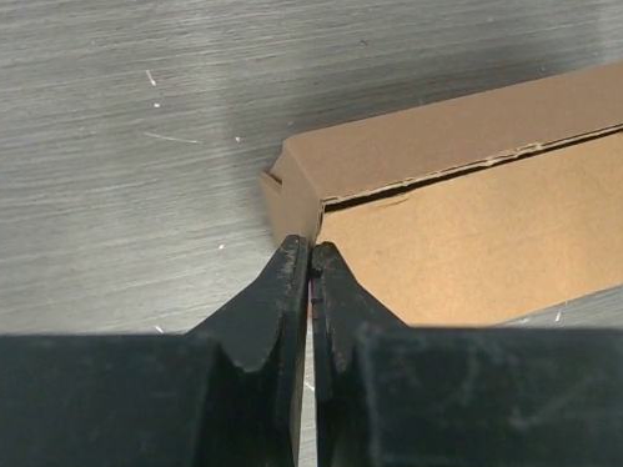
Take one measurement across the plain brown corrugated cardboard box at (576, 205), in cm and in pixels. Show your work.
Real size ≈ 8.7 cm
Endpoints: (548, 79), (596, 289)
Size in pixels = √((596 - 548)² + (289 - 79)²) = 215 px
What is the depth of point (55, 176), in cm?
34.1
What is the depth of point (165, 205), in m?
0.355
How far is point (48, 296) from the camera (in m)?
0.348
